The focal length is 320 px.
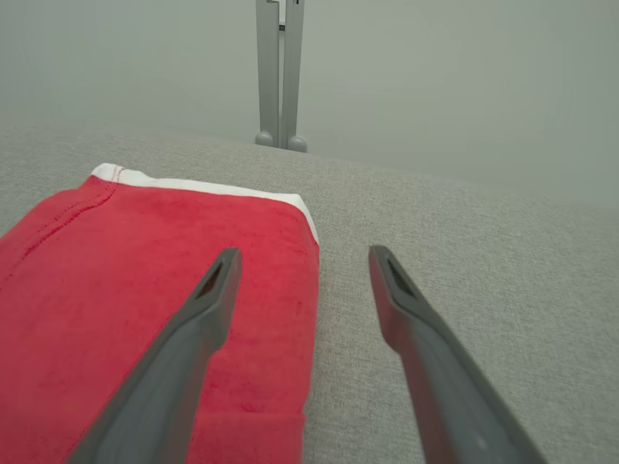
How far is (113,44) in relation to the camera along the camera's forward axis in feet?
1.95

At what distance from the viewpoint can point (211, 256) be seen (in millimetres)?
149

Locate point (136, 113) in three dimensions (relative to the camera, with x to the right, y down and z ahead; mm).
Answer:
(-385, -264, 683)

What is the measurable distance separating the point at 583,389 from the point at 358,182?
0.719ft

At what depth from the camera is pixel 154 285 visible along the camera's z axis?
135mm

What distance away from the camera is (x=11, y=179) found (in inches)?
10.24

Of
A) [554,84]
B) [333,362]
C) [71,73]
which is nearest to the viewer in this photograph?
[333,362]

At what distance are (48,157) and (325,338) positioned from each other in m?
0.32

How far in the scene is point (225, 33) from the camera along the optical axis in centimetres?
54.6

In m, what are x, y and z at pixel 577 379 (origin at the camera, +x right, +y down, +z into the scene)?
(0.150, 0.083, 0.180)

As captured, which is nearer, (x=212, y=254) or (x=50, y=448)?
(x=50, y=448)

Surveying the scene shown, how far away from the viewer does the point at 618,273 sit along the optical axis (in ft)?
0.82

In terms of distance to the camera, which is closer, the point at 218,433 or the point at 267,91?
the point at 218,433

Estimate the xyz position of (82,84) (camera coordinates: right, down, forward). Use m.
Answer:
(-0.499, -0.325, 0.661)

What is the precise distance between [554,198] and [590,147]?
1.081 ft

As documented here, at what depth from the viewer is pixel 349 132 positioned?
61.8 cm

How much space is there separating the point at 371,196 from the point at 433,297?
11.6 cm

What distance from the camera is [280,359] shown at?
125mm

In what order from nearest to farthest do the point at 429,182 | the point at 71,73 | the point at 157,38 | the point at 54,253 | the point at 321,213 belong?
the point at 54,253
the point at 321,213
the point at 429,182
the point at 157,38
the point at 71,73

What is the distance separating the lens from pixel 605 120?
51.7cm

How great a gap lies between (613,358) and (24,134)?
0.55 m

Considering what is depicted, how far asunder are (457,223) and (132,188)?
9.77 inches
